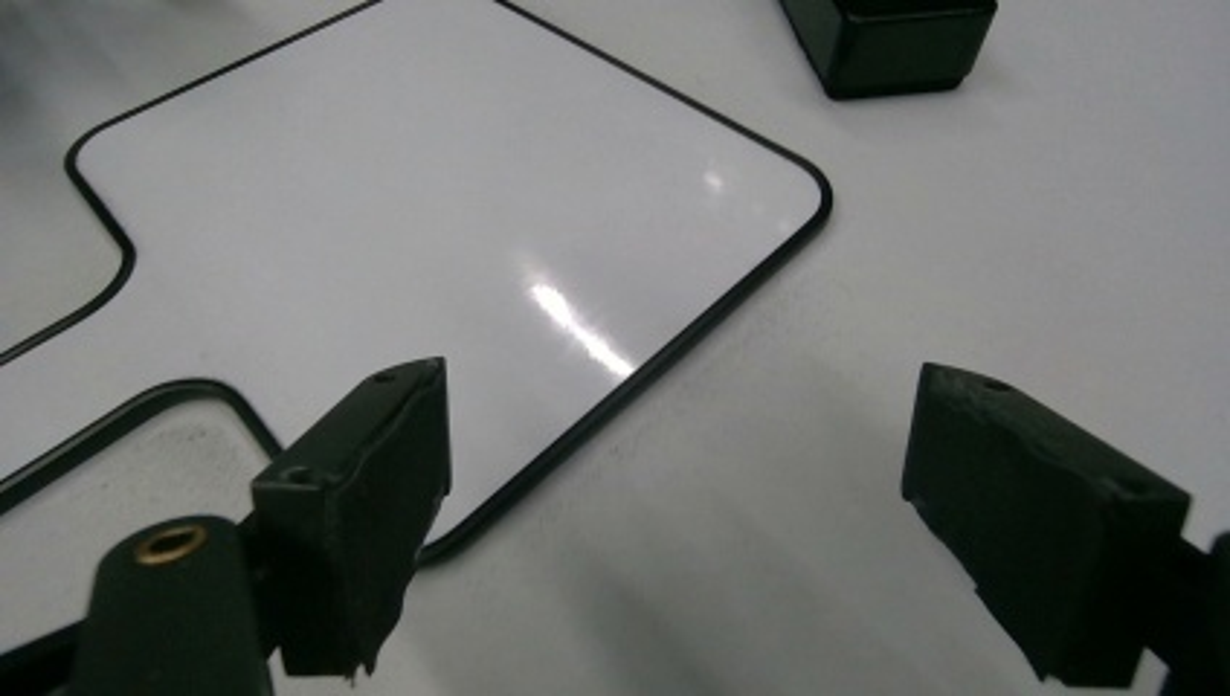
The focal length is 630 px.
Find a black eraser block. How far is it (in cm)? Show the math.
Pixel: (889, 47)
Endpoints: (805, 49), (979, 49)
Size in pixels = 979 − 805 = 174 px
Physical size ≈ 5.4 cm
Depth = focal length × physical size ÷ size in pixels = 630 × 5.4 ÷ 174 = 19.6 cm
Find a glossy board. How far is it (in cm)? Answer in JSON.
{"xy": [424, 189], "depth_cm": 18.8}
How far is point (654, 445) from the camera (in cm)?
14.2
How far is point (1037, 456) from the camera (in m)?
0.070
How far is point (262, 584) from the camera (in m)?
0.063
